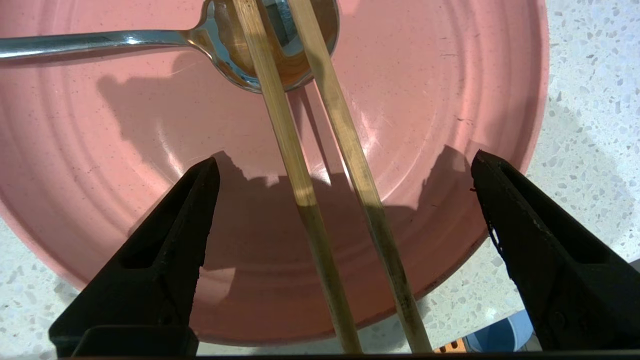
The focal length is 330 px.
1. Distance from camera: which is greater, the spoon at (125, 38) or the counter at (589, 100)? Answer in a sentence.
The counter sits farther back.
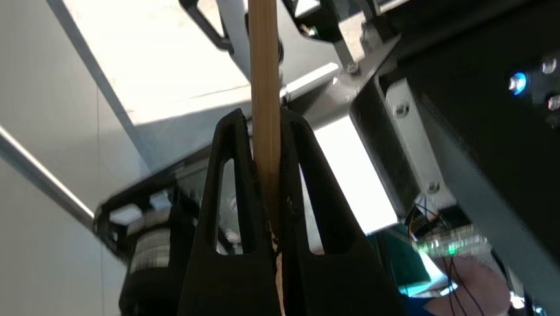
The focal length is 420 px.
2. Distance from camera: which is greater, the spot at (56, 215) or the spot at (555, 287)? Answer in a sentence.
The spot at (56, 215) sits farther back.
